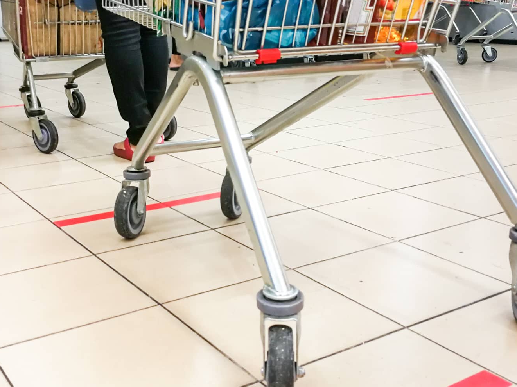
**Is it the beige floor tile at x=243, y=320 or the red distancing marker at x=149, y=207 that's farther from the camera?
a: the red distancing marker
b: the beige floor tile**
a: the red distancing marker

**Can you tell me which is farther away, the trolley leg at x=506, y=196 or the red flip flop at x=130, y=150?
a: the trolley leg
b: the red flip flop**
b: the red flip flop

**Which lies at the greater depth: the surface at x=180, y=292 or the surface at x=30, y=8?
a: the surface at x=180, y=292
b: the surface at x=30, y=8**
b: the surface at x=30, y=8

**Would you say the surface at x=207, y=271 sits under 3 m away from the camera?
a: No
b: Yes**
b: Yes

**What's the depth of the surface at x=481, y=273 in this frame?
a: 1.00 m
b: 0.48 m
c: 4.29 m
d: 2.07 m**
d: 2.07 m

